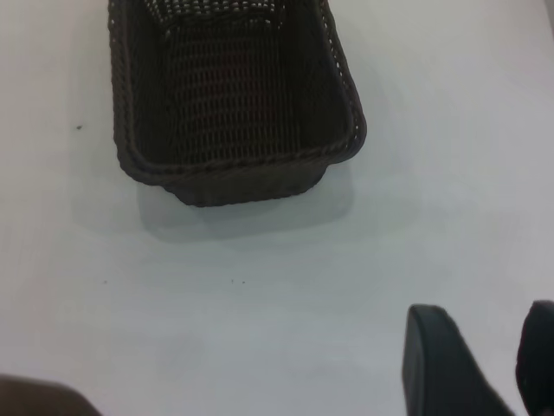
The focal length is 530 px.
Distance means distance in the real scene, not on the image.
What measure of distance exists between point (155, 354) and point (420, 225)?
0.264 metres

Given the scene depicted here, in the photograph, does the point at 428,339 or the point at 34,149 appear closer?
the point at 428,339

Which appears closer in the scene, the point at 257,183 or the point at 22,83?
the point at 257,183

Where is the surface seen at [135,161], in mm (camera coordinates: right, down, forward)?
(-100, -37, 386)

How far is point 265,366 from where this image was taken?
0.423m

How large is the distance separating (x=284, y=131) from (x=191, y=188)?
150mm

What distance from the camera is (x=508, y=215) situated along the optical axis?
0.508 m

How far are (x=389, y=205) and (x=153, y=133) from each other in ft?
0.753

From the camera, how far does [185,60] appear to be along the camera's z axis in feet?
1.868

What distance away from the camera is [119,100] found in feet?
1.339

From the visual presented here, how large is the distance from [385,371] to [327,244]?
119 mm

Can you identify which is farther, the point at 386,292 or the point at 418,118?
the point at 418,118

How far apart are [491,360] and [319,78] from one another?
0.919ft

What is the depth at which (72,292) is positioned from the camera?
0.445 m

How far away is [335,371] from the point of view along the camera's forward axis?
1.392 feet

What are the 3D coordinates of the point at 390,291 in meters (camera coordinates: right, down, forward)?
(0.103, 0.069, 0.461)

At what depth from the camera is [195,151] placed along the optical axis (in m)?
0.512

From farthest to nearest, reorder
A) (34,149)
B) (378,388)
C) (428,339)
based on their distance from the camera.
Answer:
(34,149)
(378,388)
(428,339)

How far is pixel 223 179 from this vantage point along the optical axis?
0.402 m

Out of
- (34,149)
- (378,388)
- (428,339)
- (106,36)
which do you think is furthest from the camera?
(106,36)

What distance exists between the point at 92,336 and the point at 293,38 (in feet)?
1.142

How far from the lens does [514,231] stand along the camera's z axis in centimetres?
49.9

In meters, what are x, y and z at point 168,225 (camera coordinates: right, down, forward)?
(-0.095, 0.012, 0.481)
